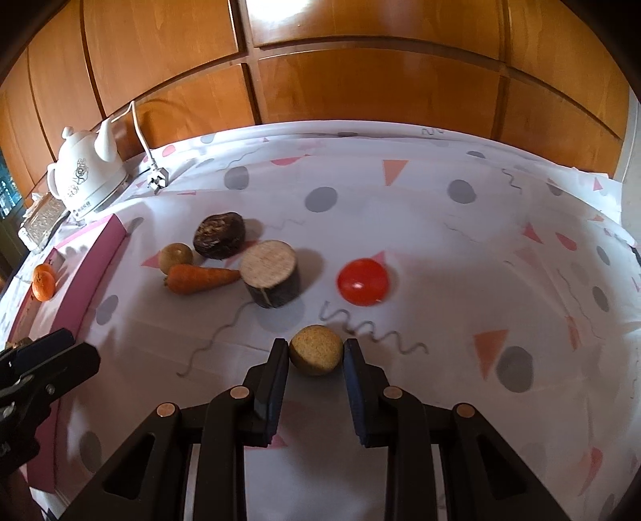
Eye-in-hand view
- farther object (the carrot at (185, 279) | the tan round fruit at (315, 348)): the carrot
- gripper opening for the red tomato: 2.9 cm
- object width the tan round fruit at (315, 348): 2.4 cm
- the red tomato z-depth: 13.5 cm
